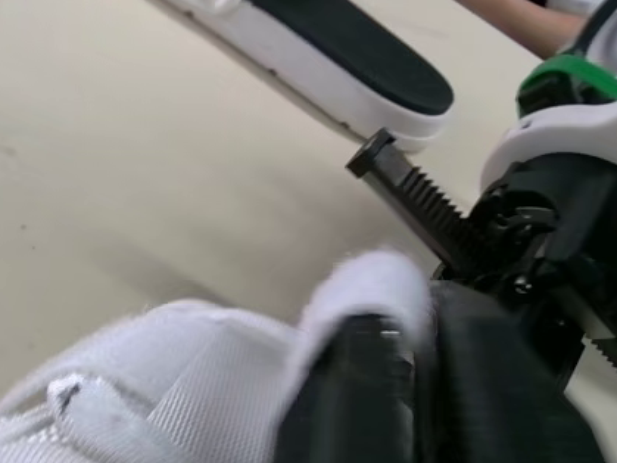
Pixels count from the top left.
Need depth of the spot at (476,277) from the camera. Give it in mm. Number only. 150
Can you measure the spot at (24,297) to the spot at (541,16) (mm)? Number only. 898
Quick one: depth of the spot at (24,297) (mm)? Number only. 151
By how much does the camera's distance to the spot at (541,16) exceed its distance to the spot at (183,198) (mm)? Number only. 660
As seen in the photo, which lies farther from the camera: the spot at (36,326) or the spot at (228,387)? spot at (36,326)
